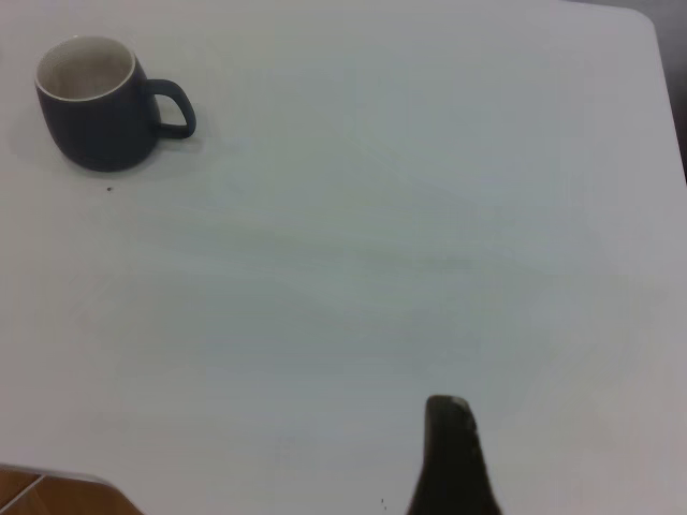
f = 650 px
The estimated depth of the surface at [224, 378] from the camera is 488 mm.
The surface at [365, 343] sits 505 mm from the camera.
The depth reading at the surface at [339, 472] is 454 mm.
